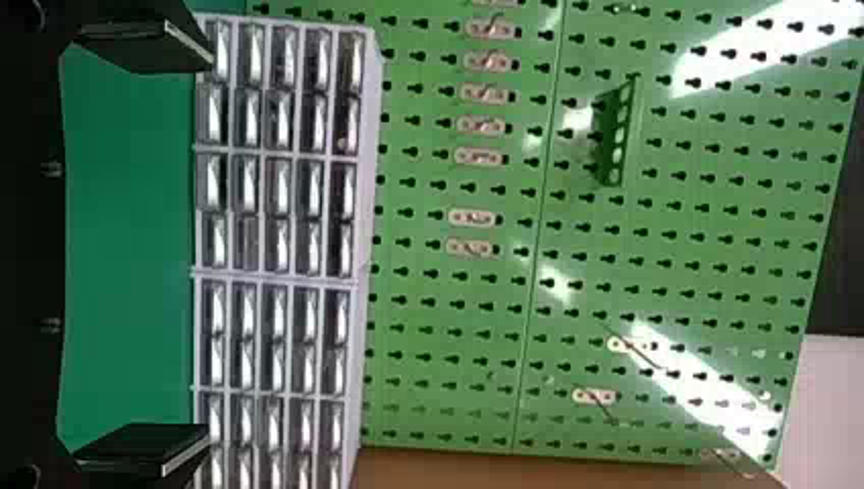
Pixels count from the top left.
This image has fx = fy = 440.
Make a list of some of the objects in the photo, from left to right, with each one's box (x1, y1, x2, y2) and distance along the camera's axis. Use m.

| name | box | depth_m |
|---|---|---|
| gray drawer storage cabinet | [192, 14, 381, 489] | 0.503 |
| green perforated pegboard | [249, 0, 864, 467] | 0.666 |

